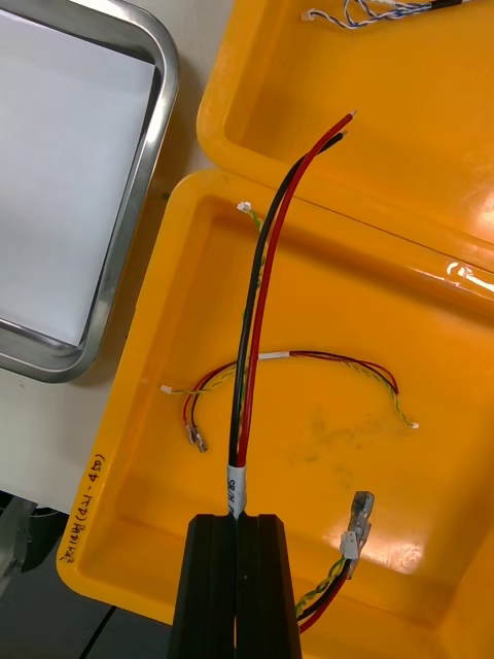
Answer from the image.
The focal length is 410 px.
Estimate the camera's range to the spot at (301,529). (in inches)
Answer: 13.6 inches.
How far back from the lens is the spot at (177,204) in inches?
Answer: 9.2 inches.
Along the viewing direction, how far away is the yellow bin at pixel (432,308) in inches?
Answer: 11.9 inches.
